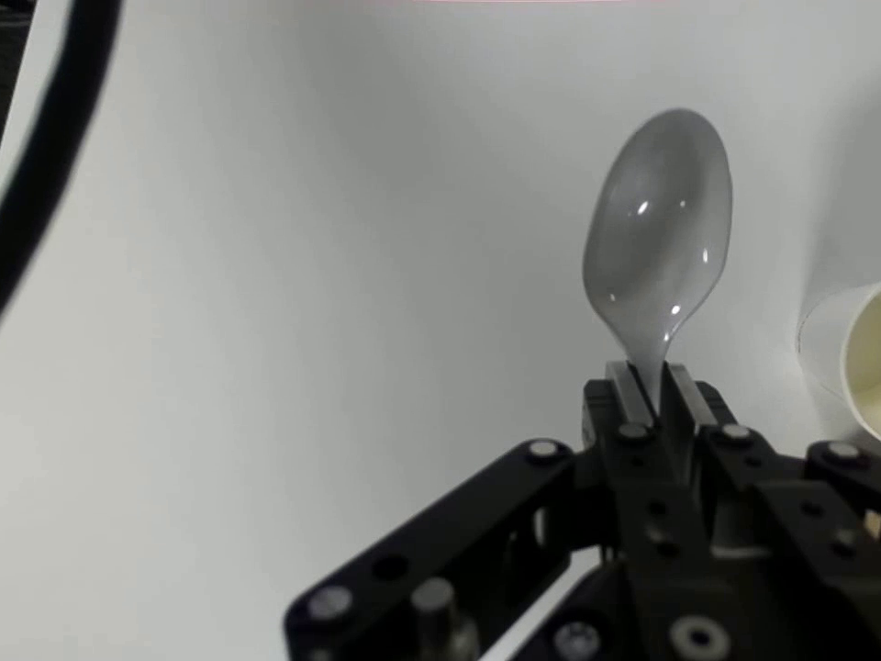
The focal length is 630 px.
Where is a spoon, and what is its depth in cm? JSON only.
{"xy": [657, 240], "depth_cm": 16.8}
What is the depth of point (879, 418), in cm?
29.5
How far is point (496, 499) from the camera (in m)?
0.105
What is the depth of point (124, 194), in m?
0.363
